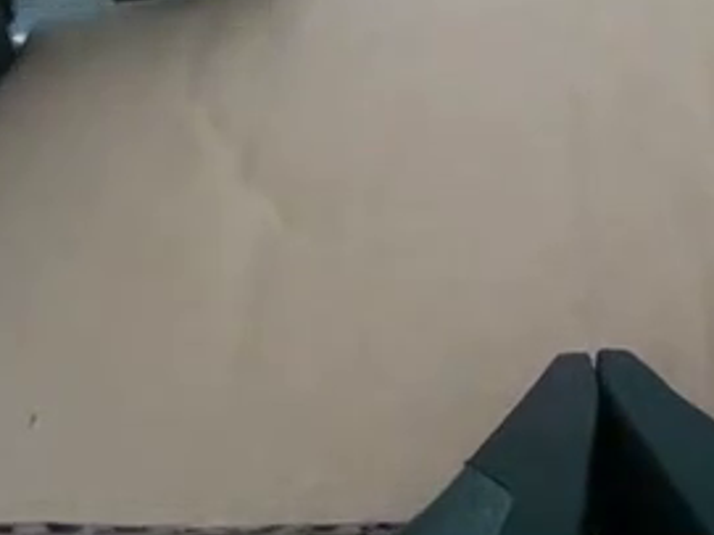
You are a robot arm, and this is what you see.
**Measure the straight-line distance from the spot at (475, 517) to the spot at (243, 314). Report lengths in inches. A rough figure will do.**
4 in

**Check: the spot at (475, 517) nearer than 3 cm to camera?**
no

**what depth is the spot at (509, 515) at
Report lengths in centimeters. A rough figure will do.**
6 cm

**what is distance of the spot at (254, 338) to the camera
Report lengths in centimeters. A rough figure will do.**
16 cm

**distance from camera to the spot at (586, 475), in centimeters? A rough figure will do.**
7 cm

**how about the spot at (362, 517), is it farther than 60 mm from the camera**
yes

